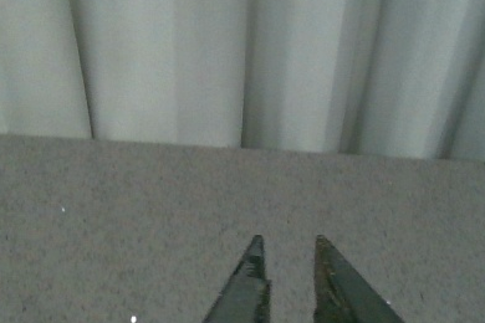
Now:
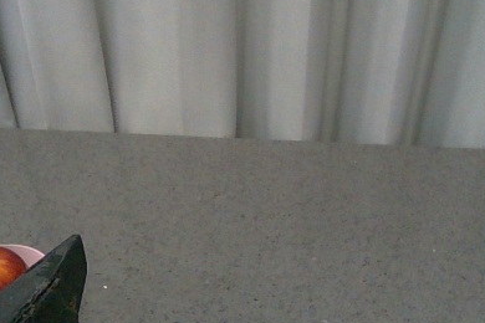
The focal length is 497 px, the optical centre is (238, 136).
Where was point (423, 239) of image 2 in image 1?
out of view
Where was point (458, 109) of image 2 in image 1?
out of view
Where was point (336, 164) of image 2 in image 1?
[367, 187]
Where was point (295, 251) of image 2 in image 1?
hidden
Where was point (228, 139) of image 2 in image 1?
[233, 150]
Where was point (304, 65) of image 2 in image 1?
[331, 64]
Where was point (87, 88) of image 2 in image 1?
[57, 87]
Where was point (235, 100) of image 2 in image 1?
[242, 103]
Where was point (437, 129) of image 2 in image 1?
[479, 141]
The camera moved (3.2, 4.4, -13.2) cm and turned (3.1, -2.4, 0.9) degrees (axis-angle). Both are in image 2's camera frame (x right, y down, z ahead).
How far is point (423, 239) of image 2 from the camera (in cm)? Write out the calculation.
Same point in image 1: out of view, so can't triangulate
Depth by eye ≈ 52.9 cm
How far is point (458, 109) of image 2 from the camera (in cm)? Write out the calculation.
Same point in image 1: out of view, so can't triangulate
Depth by eye ≈ 70.2 cm
